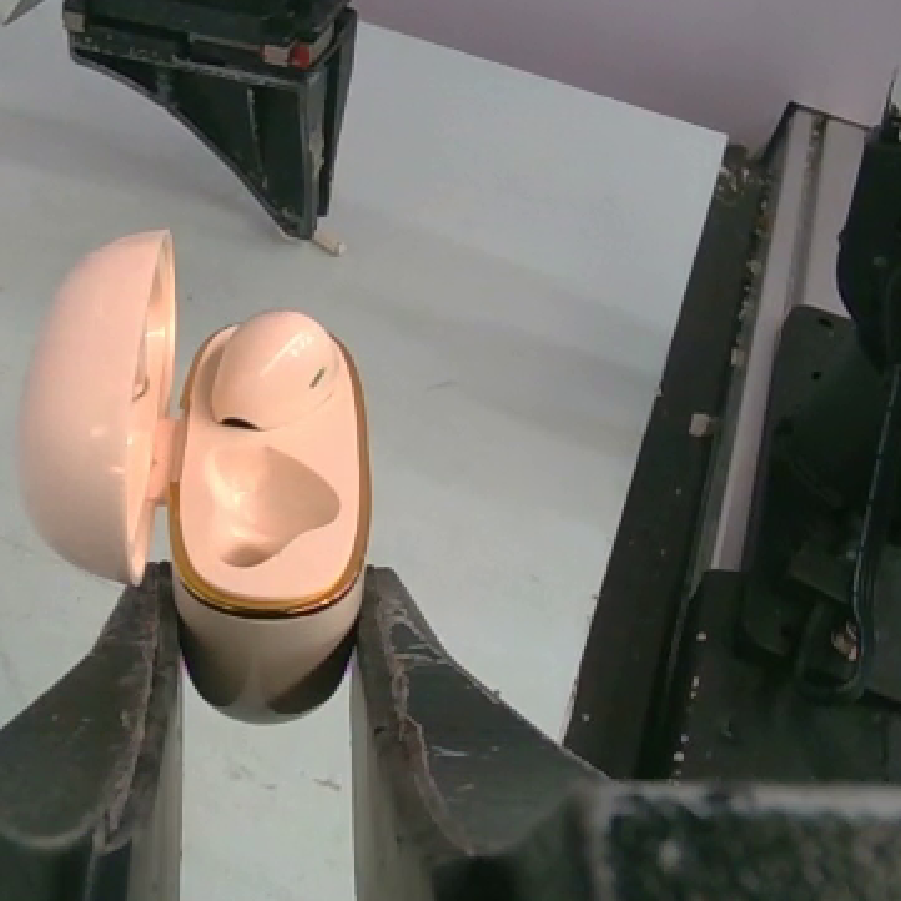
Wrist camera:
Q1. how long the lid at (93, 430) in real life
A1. approximately 3.8 cm

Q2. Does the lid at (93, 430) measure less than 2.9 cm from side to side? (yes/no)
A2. yes

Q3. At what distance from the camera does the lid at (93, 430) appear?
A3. approximately 11.1 cm

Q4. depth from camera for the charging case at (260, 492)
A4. approximately 12.3 cm

